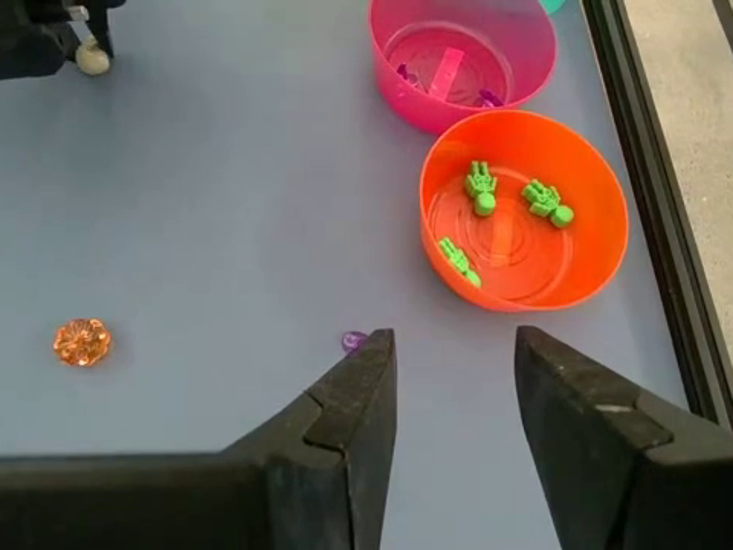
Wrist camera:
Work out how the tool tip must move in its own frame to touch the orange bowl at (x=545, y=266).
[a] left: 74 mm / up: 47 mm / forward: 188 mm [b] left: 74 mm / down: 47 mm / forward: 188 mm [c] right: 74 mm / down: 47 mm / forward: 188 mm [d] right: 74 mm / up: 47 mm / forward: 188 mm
[c]
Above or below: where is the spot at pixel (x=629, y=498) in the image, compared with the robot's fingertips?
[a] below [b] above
[a]
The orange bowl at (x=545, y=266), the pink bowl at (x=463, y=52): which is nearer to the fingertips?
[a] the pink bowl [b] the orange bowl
[b]
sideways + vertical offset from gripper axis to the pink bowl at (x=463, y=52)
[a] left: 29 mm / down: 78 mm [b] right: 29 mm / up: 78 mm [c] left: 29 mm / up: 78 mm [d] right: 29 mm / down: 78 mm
[b]
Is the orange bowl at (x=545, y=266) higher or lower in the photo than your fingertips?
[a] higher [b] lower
[a]
